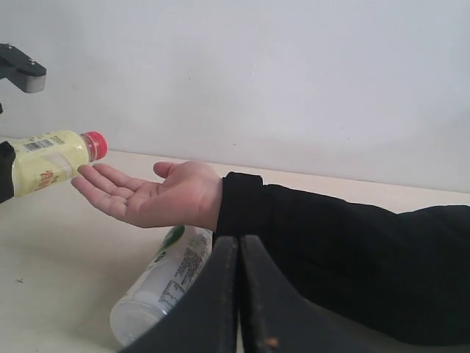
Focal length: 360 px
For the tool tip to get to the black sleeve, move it 122 millimeters right, 107 millimeters down and 136 millimeters forward.
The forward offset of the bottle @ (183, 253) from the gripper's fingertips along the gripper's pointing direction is 212 millimeters.
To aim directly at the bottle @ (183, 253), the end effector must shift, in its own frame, down.
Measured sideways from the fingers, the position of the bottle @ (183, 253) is 50 millimeters left.
